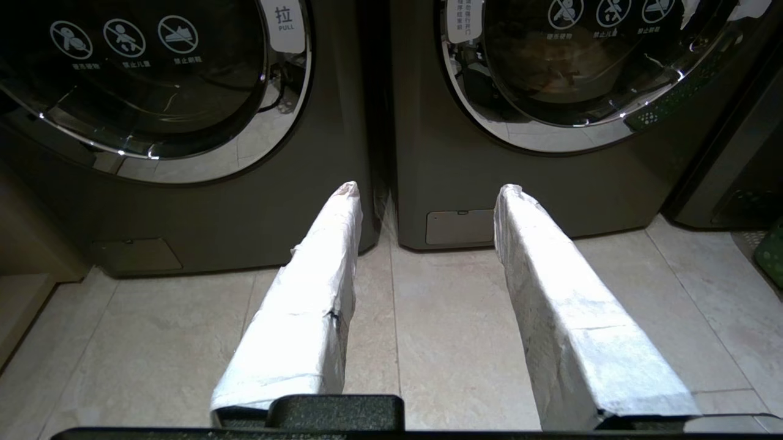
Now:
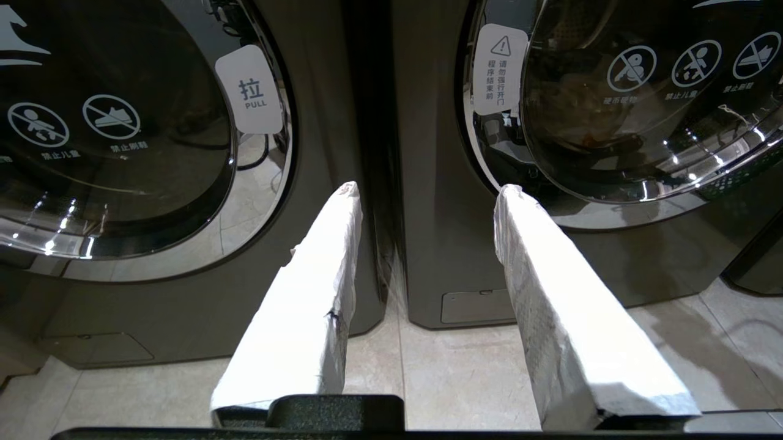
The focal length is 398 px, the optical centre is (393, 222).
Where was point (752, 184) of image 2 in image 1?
[673, 118]
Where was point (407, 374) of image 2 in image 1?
[396, 285]
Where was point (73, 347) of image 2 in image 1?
[116, 253]
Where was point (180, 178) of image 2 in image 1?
[222, 90]
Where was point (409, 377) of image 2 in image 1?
[398, 287]
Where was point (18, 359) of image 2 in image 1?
[67, 266]
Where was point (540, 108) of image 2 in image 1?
[498, 39]
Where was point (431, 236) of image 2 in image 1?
[417, 155]
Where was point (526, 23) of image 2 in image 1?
out of view
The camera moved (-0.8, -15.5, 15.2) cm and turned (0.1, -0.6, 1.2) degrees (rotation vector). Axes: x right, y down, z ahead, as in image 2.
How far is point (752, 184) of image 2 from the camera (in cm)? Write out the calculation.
Same point in image 1: (673, 118)
Lens distortion: small
Corrected for the turn = (673, 118) rotated by (-0.1, 0.6, -1.2) degrees = (677, 112)
Parallax in x = 677 - 752 = -75 px
Pixels from centre = 677 - 393 = 284 px
Depth = (focal length * move right - pixels from centre * move ahead) / parallax = (398 * (-0.8) - 284 * 15.2) / (-75) = (-318.4 - 4316.8) / (-75) = -4635.2 / (-75) = 61.8 cm
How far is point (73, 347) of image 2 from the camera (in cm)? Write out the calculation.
Same point in image 1: (116, 253)
Lens distortion: small
Corrected for the turn = (116, 253) rotated by (-0.1, 0.6, -1.2) degrees = (123, 259)
Parallax in y = 259 - 347 = -88 px
Pixels from centre = 259 - 222 = 37 px
Depth = (focal length * move down - pixels from centre * move ahead) / parallax = (398 * (-15.5) - 37 * 15.2) / (-88) = (-6169 - 562.4) / (-88) = -6731.4 / (-88) = 76.5 cm
